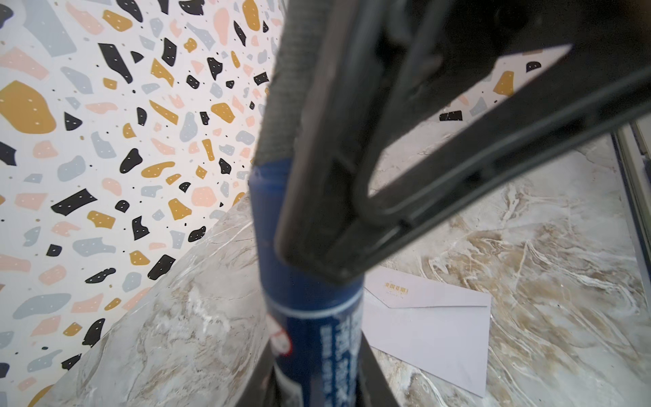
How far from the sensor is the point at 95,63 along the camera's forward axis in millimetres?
387

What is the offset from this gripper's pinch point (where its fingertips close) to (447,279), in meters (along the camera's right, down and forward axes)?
(0.178, 0.035, 0.225)

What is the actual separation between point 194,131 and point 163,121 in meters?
0.064

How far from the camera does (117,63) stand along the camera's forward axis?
0.409 meters

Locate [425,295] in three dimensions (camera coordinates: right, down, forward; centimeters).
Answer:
(14.4, 10.4, 31.2)

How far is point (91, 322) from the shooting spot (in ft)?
1.432

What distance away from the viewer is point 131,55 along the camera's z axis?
1.383 ft

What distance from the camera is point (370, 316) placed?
1.034 feet

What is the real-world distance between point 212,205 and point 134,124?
0.739 ft

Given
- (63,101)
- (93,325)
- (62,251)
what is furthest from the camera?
(93,325)

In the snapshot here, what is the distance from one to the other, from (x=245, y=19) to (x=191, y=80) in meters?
0.222

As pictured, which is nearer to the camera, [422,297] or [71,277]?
[422,297]

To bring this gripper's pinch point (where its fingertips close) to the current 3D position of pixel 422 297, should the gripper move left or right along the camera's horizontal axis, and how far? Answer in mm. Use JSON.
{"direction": "right", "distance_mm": 140}

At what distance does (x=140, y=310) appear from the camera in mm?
454

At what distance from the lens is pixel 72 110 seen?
0.375 m

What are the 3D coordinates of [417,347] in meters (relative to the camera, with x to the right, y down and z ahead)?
(0.117, 0.150, 0.275)

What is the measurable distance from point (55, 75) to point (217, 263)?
14.91 inches

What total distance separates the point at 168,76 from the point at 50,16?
0.159 metres

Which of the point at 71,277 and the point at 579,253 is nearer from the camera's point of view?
the point at 579,253

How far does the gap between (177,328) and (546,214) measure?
62.0 centimetres

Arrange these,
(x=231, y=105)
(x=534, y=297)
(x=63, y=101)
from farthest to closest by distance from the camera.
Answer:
(x=231, y=105) > (x=63, y=101) > (x=534, y=297)

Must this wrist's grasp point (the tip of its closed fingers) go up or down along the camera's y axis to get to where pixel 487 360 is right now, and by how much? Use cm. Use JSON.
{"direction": "down", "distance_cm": 9.7}

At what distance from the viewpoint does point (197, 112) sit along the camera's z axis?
530mm

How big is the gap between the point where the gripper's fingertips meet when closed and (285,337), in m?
0.048

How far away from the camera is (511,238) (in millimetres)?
330

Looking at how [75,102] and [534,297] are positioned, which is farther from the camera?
[75,102]

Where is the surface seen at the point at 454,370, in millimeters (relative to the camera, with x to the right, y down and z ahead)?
(148, 160, 250)
